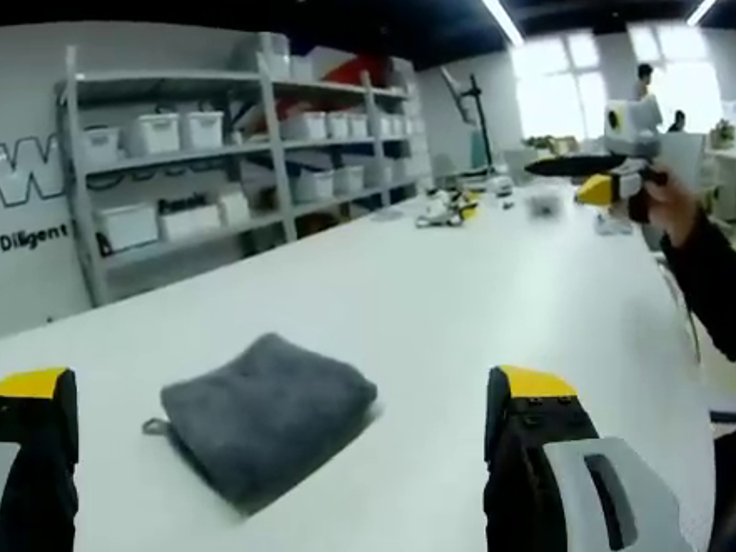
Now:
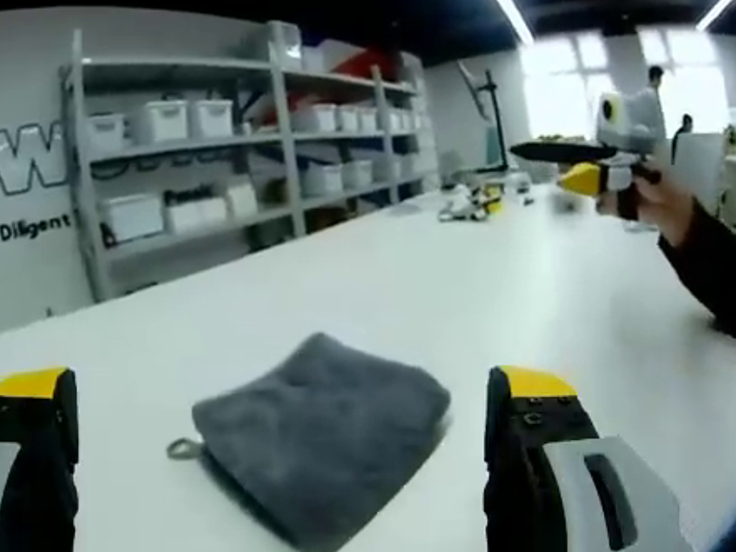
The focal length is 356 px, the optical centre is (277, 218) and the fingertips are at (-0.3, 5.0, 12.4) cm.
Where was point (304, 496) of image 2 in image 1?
[238, 460]
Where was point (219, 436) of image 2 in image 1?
[180, 414]
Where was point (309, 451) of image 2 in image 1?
[249, 427]
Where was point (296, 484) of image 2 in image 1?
[233, 451]
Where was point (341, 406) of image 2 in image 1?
[277, 393]
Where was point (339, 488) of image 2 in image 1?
[270, 457]
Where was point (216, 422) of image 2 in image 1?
[178, 403]
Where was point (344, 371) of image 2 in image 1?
[284, 364]
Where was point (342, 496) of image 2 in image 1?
[273, 463]
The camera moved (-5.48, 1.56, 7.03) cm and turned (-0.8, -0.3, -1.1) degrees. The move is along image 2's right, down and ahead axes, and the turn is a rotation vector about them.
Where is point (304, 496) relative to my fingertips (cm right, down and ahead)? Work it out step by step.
Match in image 1: (238, 460)
Lens distortion: too large to triangulate
Estimated depth ≈ 18.2 cm
Right of the camera ≈ 1.8 cm
Down from the camera ≈ 18.4 cm
Offset = (right, down, depth) − fingertips = (1.8, 18.4, 18.2) − (-0.3, 5.0, 12.4) = (2.1, 13.4, 5.8) cm
Between the fingers? no
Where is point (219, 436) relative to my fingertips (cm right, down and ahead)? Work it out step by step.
Match in image 1: (180, 414)
Lens distortion: too large to triangulate
Estimated depth ≈ 25.4 cm
Right of the camera ≈ -4.8 cm
Down from the camera ≈ 18.1 cm
Offset = (right, down, depth) − fingertips = (-4.8, 18.1, 25.4) − (-0.3, 5.0, 12.4) = (-4.5, 13.1, 13.0) cm
Between the fingers? no
